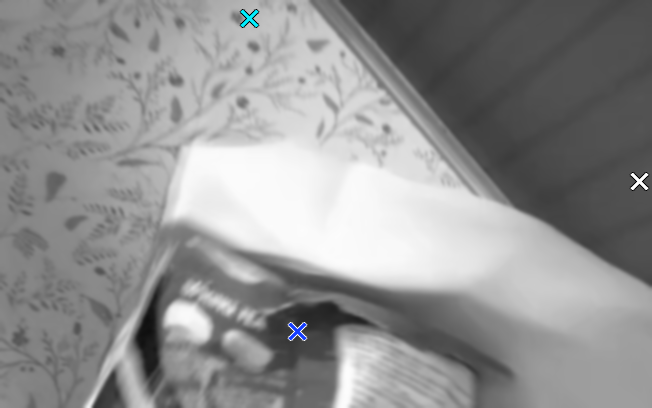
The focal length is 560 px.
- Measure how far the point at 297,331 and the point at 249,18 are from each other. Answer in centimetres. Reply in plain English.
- About 52 centimetres, straight-line.
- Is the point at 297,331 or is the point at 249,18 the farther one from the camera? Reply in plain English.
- Farther: the point at 249,18
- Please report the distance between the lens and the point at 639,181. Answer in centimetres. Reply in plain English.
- Depth: 66 centimetres.
